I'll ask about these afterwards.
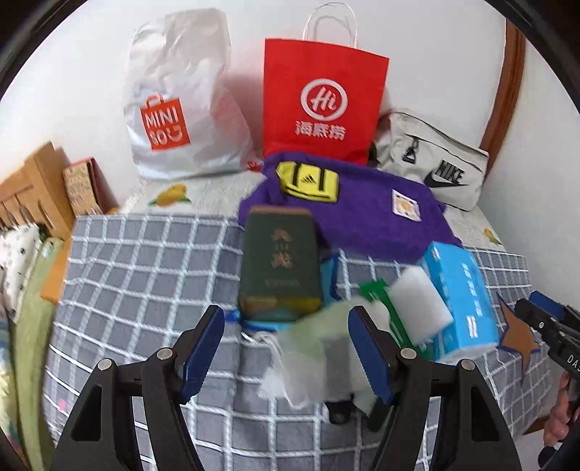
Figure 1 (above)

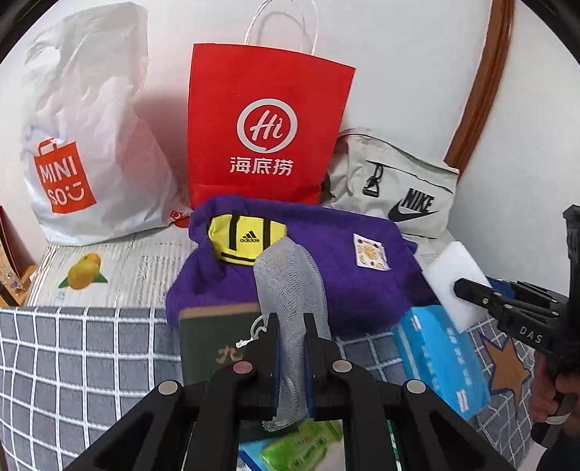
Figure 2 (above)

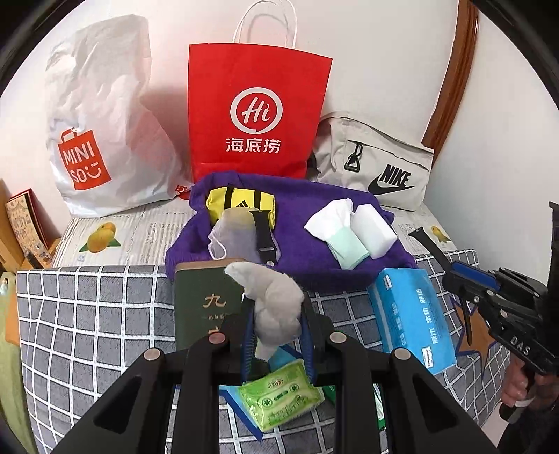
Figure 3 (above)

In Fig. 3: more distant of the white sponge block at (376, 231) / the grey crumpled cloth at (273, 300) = the white sponge block
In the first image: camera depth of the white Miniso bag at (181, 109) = 0.265 m
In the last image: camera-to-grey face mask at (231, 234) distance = 0.270 m
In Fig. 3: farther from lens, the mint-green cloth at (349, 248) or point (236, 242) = the mint-green cloth at (349, 248)
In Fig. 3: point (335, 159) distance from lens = 0.408 m
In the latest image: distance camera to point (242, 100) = 0.283 m
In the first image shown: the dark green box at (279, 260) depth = 0.214 m
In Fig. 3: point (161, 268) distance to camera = 0.246 m
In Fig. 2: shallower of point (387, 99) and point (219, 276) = point (219, 276)
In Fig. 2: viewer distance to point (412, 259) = 0.364 m
